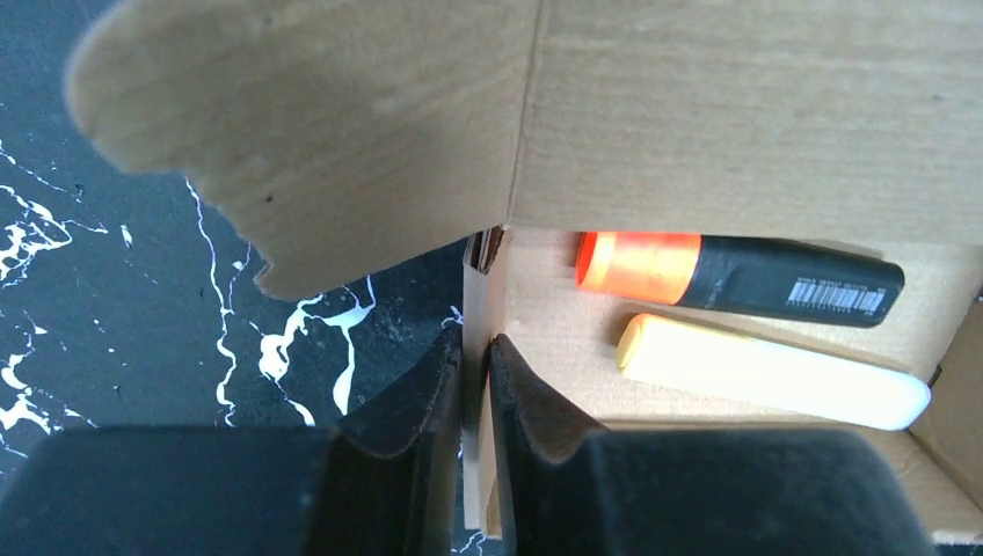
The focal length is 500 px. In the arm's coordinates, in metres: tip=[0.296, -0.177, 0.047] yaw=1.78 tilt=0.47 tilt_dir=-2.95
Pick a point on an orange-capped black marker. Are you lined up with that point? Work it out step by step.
Orange-capped black marker: pixel (776, 278)
Spot straight below the gripper: (474, 342)
Error right in the image ≈ 0.093 m
Error up in the image ≈ 0.016 m
Image right, in the arm's axes = (cos(yaw), sin(yaw)) = (cos(1.78), sin(1.78)) = (-0.208, 0.978)
Image up, in the arm's axes = (-sin(yaw), cos(yaw)) = (-0.978, -0.208)
Move = error right × image right + error up × image up = 0.093 × (-0.208, 0.978) + 0.016 × (-0.978, -0.208) = (-0.035, 0.088) m
Goal = tip + move = (0.296, -0.177) + (-0.035, 0.088) = (0.261, -0.089) m
Distance to move = √((-0.035)² + 0.088²) = 0.095 m
Lined up (within 0.02 m)? 0.095 ≥ 0.02, so no
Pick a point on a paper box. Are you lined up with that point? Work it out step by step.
Paper box: pixel (384, 126)
Spot straight below the gripper: (474, 342)
Error right in the image ≈ -0.015 m
Error up in the image ≈ 0.066 m
Image right, in the arm's axes = (cos(yaw), sin(yaw)) = (cos(1.78), sin(1.78)) = (-0.208, 0.978)
Image up, in the arm's axes = (-sin(yaw), cos(yaw)) = (-0.978, -0.208)
Move = error right × image right + error up × image up = -0.015 × (-0.208, 0.978) + 0.066 × (-0.978, -0.208) = (-0.061, -0.028) m
Goal = tip + move = (0.296, -0.177) + (-0.061, -0.028) = (0.235, -0.205) m
Distance to move = √((-0.061)² + (-0.028)²) = 0.067 m
Lined up (within 0.02 m)? 0.067 ≥ 0.02, so no
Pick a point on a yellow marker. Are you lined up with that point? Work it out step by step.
Yellow marker: pixel (681, 356)
Spot straight below the gripper: (474, 342)
Error right in the image ≈ 0.069 m
Error up in the image ≈ -0.014 m
Image right, in the arm's axes = (cos(yaw), sin(yaw)) = (cos(1.78), sin(1.78)) = (-0.208, 0.978)
Image up, in the arm's axes = (-sin(yaw), cos(yaw)) = (-0.978, -0.208)
Move = error right × image right + error up × image up = 0.069 × (-0.208, 0.978) + (-0.014) × (-0.978, -0.208) = (-0.001, 0.070) m
Goal = tip + move = (0.296, -0.177) + (-0.001, 0.070) = (0.295, -0.107) m
Distance to move = √((-0.001)² + 0.070²) = 0.070 m
Lined up (within 0.02 m)? 0.070 ≥ 0.02, so no
